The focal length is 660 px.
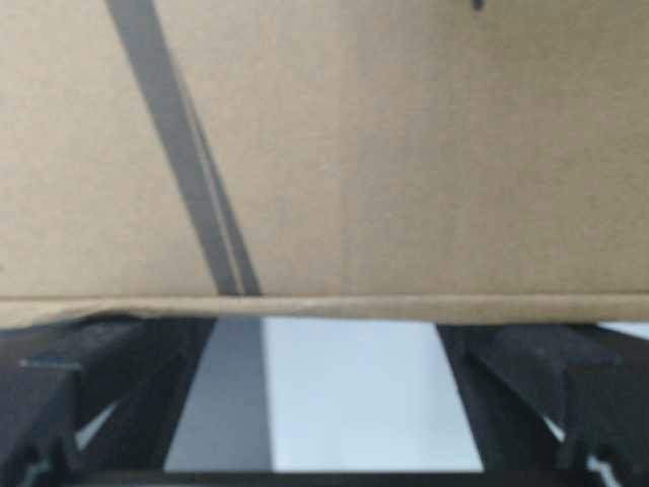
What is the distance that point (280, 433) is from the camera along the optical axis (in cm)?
31.4

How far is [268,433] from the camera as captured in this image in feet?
1.03

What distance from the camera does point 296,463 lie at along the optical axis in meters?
0.32
